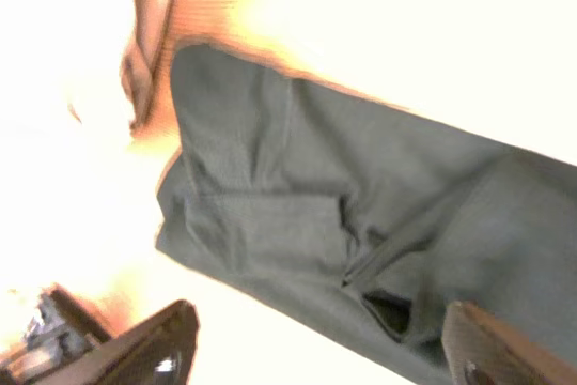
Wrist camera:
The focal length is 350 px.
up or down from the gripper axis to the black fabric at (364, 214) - Down.
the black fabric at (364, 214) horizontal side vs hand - Right.
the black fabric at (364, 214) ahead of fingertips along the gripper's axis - 6.0 in.
